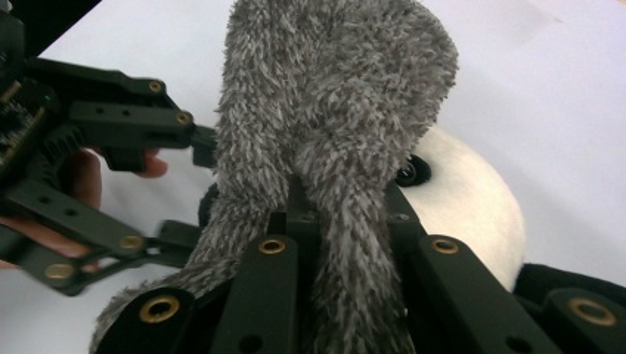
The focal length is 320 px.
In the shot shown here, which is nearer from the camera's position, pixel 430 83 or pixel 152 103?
pixel 430 83

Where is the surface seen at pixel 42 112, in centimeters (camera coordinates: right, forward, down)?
(-11.2, 13.1, -2.6)

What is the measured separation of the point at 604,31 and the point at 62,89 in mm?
338

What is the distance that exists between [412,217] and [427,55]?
0.162 ft

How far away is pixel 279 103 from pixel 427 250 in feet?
0.193

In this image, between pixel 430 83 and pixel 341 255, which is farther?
pixel 430 83

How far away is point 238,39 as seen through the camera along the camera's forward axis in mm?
104

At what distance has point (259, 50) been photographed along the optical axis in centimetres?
9.9

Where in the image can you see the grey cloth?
(332, 89)

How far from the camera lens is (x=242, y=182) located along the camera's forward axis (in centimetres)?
9.5

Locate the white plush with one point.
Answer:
(465,199)

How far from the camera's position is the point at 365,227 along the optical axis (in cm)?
7.4

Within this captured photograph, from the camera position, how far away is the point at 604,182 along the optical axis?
199mm

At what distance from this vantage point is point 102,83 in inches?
5.95

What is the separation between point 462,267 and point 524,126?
19.7 centimetres

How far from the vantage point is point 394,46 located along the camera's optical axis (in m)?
0.093

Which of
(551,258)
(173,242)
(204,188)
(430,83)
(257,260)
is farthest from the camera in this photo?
(204,188)

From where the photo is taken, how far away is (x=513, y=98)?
0.223 metres

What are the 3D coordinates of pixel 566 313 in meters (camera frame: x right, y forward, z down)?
(0.043, 0.054, 0.023)
